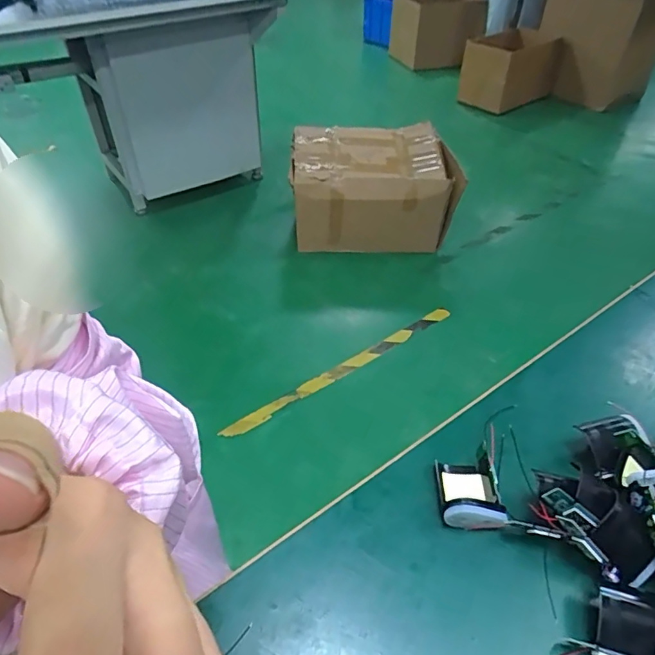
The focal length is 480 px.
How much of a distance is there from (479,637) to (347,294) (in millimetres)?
1390

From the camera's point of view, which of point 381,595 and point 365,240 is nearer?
point 381,595

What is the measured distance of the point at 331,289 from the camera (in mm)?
1607

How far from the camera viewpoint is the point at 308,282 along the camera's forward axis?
161.2cm

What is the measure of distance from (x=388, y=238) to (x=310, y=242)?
0.27m

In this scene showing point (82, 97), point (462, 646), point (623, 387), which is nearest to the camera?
point (462, 646)

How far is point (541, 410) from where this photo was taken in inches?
13.48

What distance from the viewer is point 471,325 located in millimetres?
1385

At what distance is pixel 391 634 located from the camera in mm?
245

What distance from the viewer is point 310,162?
1.71m

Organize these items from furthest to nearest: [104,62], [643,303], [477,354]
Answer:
[104,62] > [477,354] > [643,303]

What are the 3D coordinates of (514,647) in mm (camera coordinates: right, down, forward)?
(94, 161, 242)

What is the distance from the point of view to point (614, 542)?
0.27 metres

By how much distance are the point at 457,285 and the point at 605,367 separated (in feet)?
4.28

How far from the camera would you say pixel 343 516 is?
0.946ft

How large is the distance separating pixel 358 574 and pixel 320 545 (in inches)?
1.02

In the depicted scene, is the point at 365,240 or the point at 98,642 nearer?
the point at 98,642

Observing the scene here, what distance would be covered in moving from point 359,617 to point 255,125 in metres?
2.02

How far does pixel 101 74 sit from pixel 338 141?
32.34 inches

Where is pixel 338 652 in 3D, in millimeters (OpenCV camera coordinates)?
(6, 162, 240)

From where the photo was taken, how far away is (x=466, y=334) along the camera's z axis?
4.486 ft

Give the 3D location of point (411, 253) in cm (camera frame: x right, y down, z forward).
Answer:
(29.6, -26.2, 169.8)

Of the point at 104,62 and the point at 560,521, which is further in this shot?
the point at 104,62
